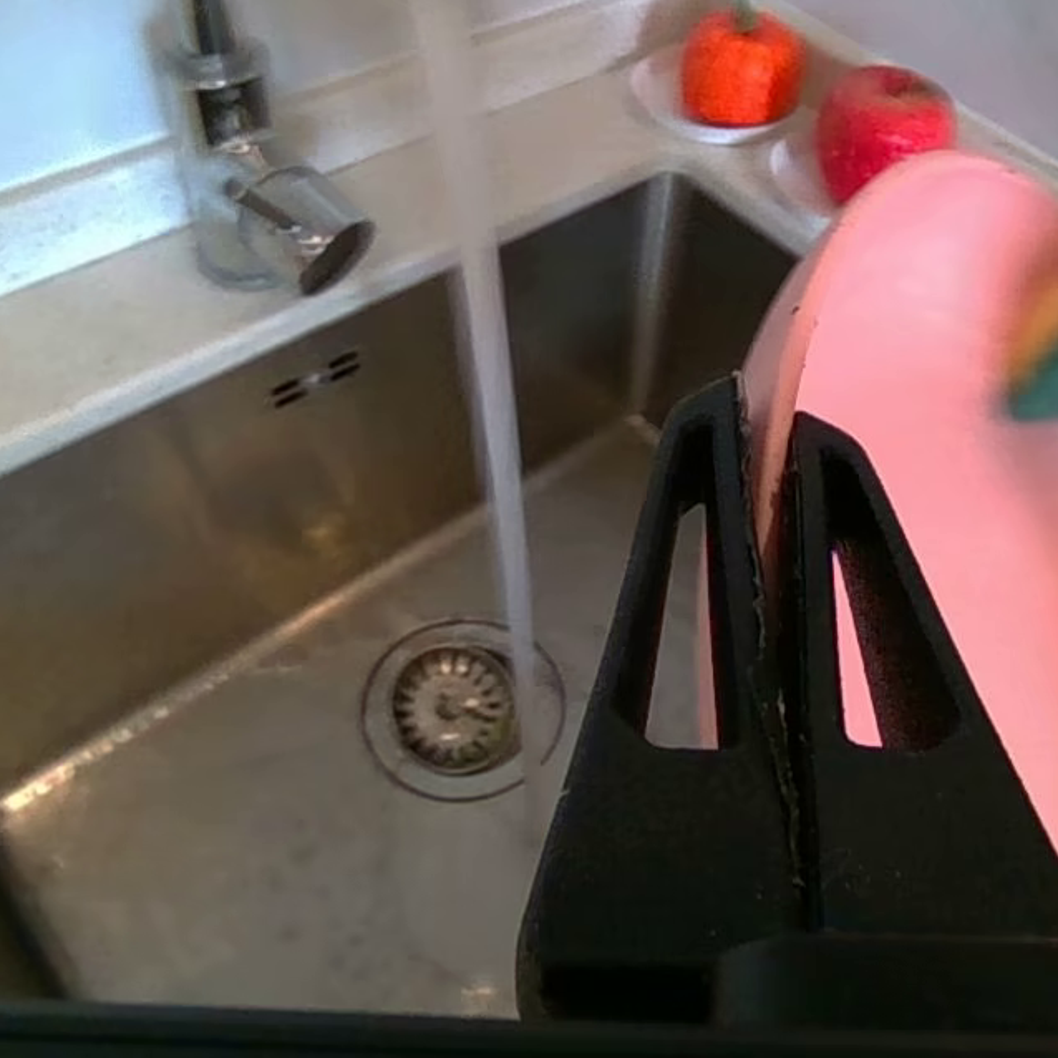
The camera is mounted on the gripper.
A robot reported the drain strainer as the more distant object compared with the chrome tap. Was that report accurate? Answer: yes
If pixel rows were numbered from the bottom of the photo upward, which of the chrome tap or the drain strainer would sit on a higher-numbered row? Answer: the chrome tap
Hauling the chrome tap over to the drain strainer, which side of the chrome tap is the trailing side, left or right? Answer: left
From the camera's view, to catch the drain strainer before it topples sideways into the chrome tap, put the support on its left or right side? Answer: left
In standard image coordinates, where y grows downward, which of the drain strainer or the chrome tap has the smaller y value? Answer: the chrome tap
